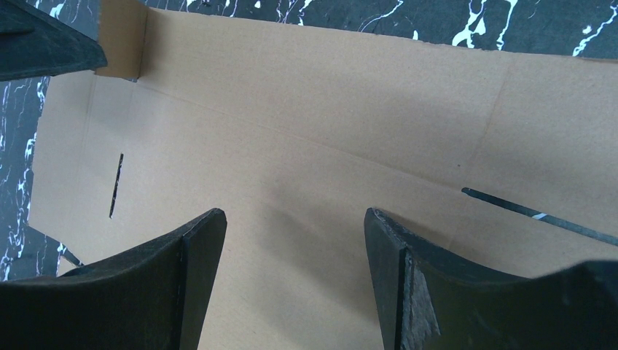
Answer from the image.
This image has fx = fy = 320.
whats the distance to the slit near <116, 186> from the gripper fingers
It's 20.3 cm.

